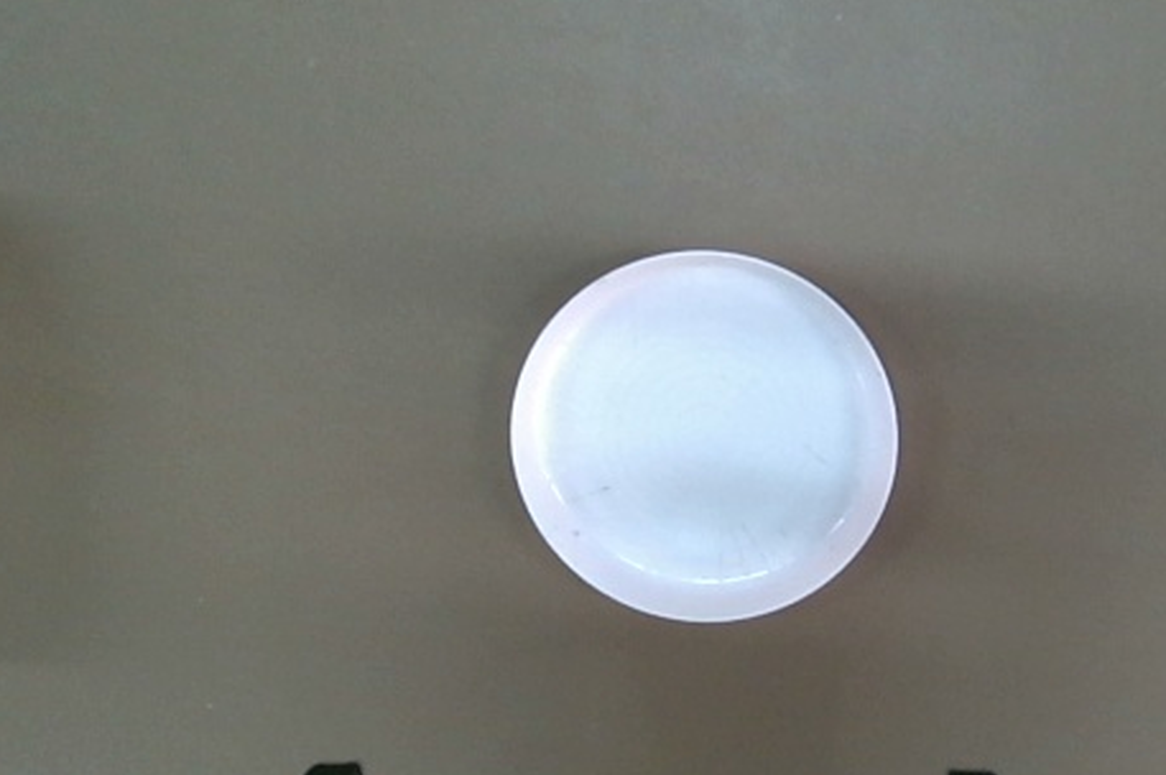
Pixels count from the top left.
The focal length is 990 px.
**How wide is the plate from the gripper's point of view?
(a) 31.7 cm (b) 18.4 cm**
(b) 18.4 cm

